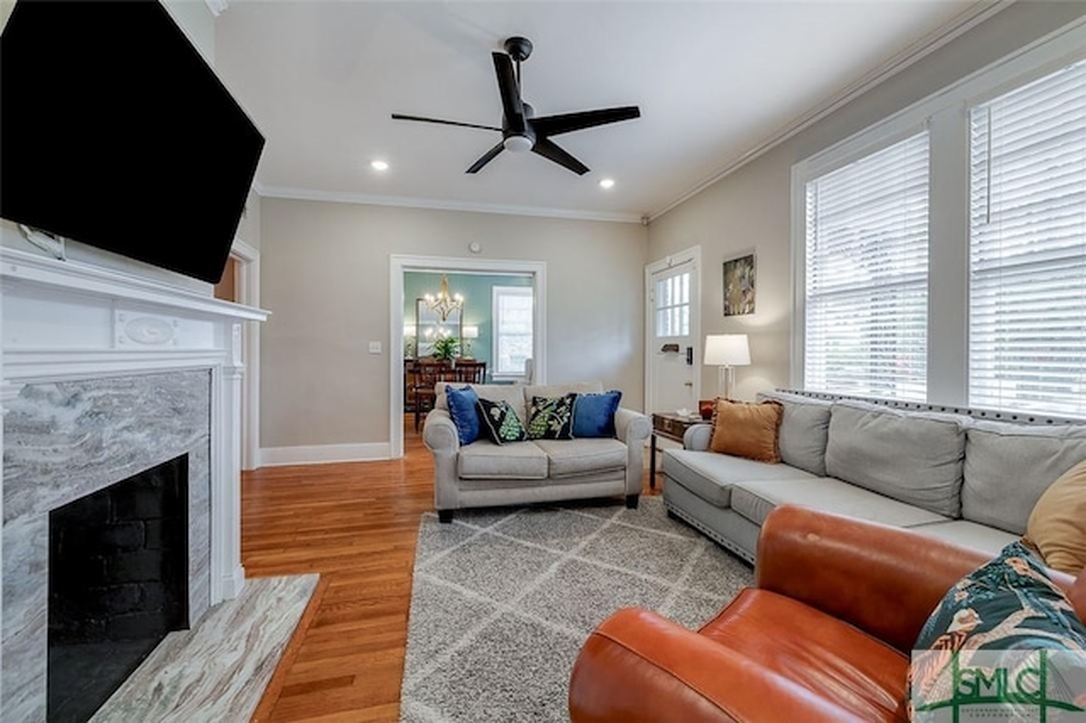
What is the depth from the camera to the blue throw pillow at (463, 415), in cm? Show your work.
Edge pixels: (460, 386), (466, 445)
Real span across the view ≈ 40.7 cm
Span in the image = √((466 - 460)² + (445 - 386)²) = 59 px
Focal length ≈ 460 px
Depth = focal length × real span / span in the image = 460 × 40.7 / 59 = 317.3 cm
